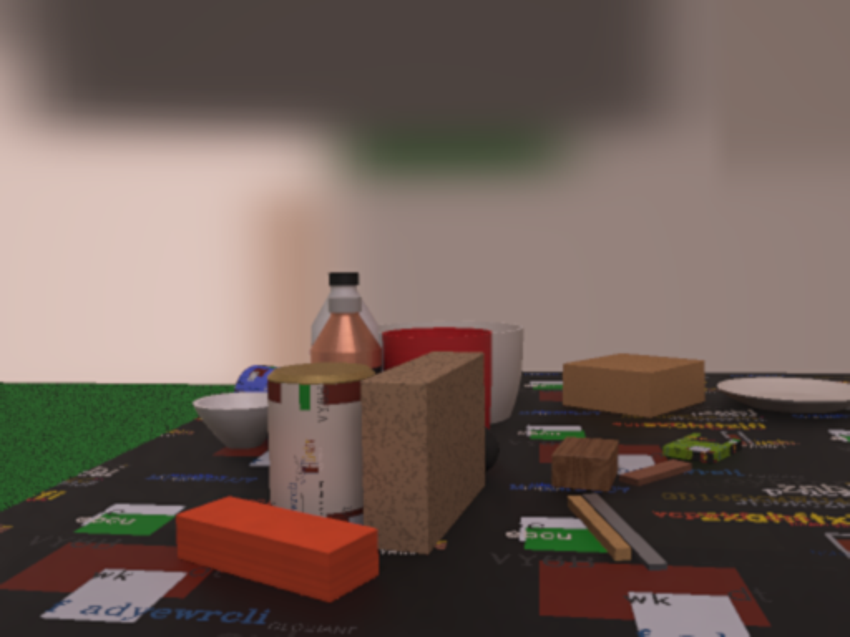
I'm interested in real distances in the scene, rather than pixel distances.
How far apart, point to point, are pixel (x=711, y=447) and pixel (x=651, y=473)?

10.2 centimeters

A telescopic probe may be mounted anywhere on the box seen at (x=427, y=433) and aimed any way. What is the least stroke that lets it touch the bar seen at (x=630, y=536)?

8.0 centimeters

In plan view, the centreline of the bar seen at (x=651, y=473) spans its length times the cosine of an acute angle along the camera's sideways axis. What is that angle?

38 degrees

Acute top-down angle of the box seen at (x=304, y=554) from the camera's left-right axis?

33 degrees

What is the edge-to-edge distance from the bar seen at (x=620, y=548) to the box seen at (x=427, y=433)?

7.1 centimeters

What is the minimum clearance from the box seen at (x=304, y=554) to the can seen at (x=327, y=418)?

1.7 centimeters

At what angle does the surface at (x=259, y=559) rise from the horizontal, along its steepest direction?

90 degrees

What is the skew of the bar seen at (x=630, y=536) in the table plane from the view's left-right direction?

85 degrees

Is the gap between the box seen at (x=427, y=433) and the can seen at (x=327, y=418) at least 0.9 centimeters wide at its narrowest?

no

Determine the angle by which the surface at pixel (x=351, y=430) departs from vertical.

0 degrees

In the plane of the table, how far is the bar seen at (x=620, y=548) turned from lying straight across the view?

85 degrees

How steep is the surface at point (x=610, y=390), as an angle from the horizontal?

90 degrees

